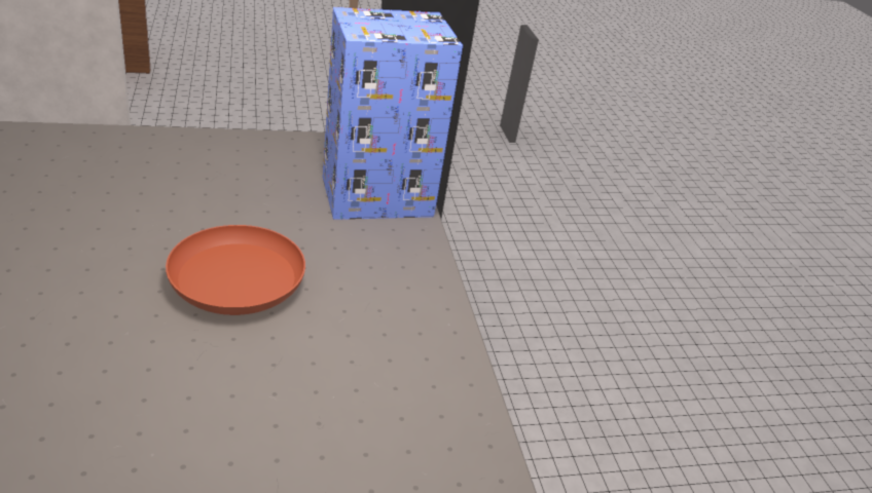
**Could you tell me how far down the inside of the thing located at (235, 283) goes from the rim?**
Approx. 1.8 centimeters

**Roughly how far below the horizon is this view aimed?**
Approx. 35 degrees

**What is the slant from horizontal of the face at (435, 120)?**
Approx. 90 degrees

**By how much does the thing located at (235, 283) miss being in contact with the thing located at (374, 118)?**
Approx. 9.1 centimeters

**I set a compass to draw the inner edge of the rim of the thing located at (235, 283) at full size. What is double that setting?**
Approx. 13.8 centimeters

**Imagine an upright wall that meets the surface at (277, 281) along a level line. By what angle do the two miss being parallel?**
Approx. 90 degrees

